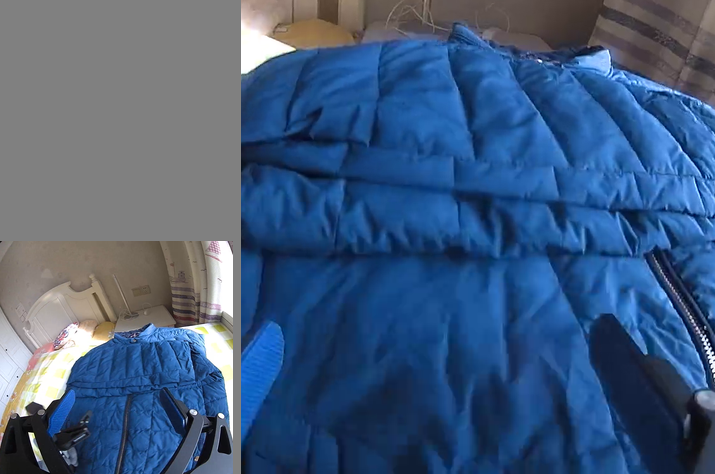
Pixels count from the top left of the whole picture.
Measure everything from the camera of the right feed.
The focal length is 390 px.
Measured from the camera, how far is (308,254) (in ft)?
0.528

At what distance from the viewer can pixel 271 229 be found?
153 mm

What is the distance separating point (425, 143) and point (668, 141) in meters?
0.166

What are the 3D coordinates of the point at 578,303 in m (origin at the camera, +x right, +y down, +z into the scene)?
(0.046, 0.030, 0.172)

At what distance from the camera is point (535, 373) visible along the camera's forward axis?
0.141 metres

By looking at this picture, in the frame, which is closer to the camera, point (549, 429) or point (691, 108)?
point (549, 429)

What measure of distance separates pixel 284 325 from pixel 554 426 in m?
0.108

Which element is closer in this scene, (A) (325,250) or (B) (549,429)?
(B) (549,429)

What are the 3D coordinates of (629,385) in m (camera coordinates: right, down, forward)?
(0.040, 0.038, 0.091)

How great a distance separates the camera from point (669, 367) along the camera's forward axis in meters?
0.088

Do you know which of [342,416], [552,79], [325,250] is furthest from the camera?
[552,79]

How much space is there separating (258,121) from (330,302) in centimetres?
10.7

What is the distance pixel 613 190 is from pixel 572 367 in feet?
0.337

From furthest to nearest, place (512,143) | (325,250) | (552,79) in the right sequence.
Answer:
(552,79), (512,143), (325,250)

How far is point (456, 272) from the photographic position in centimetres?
17.2

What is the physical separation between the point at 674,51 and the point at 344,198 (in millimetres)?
890

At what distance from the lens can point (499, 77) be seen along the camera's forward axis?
10.03 inches

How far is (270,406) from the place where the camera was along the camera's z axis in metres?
0.114

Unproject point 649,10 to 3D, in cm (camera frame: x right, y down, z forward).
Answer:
(41.7, -51.7, 74.2)

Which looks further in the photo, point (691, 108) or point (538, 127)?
point (691, 108)

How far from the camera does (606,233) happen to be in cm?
19.8

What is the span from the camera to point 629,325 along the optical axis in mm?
168

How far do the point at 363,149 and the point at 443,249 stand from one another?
0.200 ft
